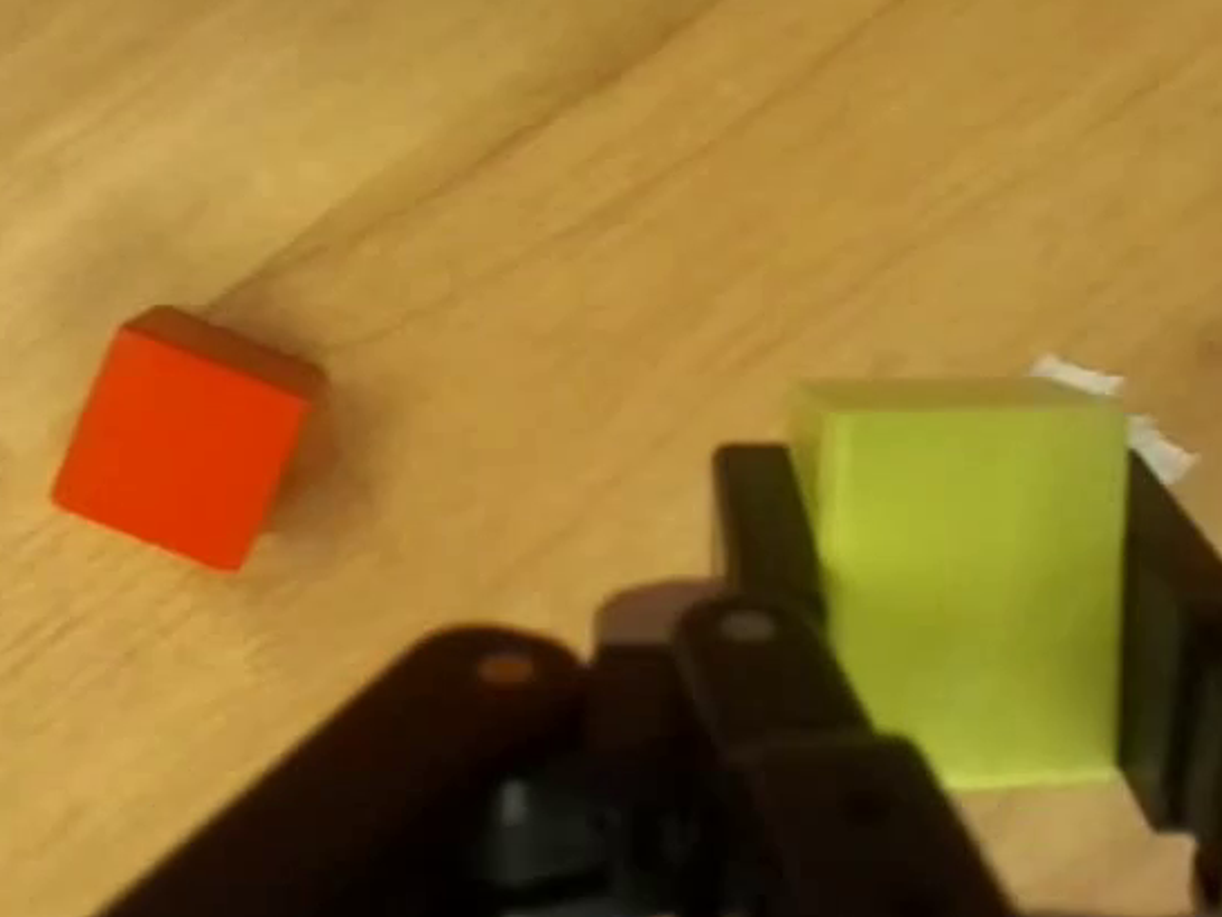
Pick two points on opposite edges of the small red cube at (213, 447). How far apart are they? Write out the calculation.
True size ≈ 3.3 cm
Endpoints: (91, 395), (283, 477)
Apparent size = √((283 − 91)² + (477 − 395)²) = 209 px
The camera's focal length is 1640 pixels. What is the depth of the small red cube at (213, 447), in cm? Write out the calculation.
Depth = focal length × true size / apparent size = 1640 × 3.3 / 209 = 25.9 cm
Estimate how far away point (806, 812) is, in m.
0.097
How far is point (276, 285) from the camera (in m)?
0.291
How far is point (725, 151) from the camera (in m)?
0.291
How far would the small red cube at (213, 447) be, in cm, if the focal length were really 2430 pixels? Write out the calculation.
Depth = focal length × true size / apparent size = 2430 × 3.3 / 209 = 38.4 cm
